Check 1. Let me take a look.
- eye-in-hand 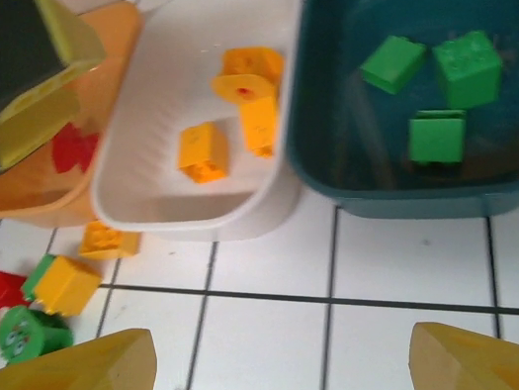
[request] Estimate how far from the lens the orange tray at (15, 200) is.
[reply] Roughly 40.9 centimeters.
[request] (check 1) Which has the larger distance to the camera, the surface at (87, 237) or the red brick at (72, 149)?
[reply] The red brick at (72, 149).
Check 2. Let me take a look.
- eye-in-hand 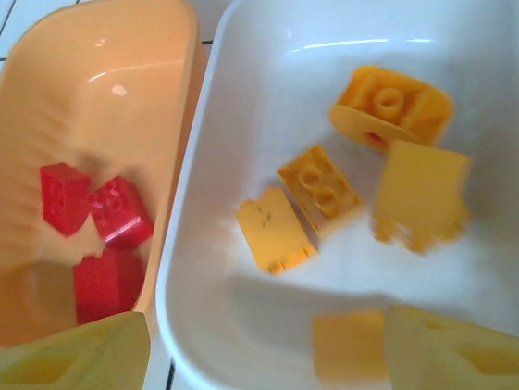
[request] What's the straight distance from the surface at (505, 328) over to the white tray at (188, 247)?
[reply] Roughly 15.0 centimeters.
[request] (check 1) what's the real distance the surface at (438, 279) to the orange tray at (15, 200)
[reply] Roughly 40.5 centimeters.
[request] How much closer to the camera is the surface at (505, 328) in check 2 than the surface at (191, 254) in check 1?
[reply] 17.5 centimeters.
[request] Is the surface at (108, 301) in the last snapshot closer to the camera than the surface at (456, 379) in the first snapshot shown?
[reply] No.
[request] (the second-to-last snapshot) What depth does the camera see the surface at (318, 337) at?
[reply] Roughly 25.6 centimeters.
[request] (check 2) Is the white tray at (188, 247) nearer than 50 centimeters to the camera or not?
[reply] Yes.
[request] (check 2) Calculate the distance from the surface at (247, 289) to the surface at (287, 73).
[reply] Roughly 15.3 centimeters.
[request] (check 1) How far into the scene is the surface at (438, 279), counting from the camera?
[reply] Roughly 24.0 centimeters.
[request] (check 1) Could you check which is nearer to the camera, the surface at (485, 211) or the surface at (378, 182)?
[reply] The surface at (485, 211).
